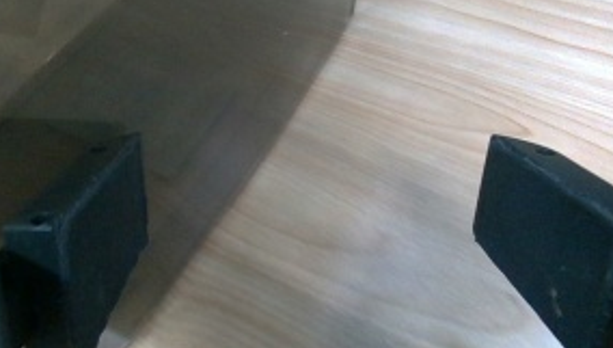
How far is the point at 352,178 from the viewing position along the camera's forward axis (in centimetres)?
16.7

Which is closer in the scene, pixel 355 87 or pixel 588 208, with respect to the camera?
pixel 588 208

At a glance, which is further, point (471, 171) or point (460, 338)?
point (471, 171)

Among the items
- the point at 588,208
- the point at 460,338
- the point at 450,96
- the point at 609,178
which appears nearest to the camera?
the point at 588,208

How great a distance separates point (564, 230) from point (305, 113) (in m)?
0.117

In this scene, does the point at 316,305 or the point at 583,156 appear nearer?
the point at 316,305

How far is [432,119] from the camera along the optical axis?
0.178 meters

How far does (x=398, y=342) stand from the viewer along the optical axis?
0.137 metres

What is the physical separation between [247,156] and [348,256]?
53mm

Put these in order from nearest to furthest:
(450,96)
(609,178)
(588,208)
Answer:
(588,208)
(609,178)
(450,96)

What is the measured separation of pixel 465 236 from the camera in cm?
15.3

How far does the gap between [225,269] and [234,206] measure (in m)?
0.023

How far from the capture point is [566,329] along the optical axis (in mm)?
81

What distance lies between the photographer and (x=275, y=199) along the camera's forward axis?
0.540 feet

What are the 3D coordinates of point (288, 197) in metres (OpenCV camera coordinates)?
(-0.007, 0.008, 0.165)

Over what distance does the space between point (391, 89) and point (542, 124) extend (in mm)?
54

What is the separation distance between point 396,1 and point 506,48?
2.10 inches

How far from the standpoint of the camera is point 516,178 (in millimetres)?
92

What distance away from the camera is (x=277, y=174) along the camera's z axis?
0.559 ft

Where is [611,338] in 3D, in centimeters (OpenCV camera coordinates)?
(4.4, 2.4, 7.4)

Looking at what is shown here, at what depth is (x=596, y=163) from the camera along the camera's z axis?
0.535 ft

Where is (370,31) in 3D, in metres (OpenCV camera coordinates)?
(0.028, -0.063, 0.207)

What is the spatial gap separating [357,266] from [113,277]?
3.40 inches
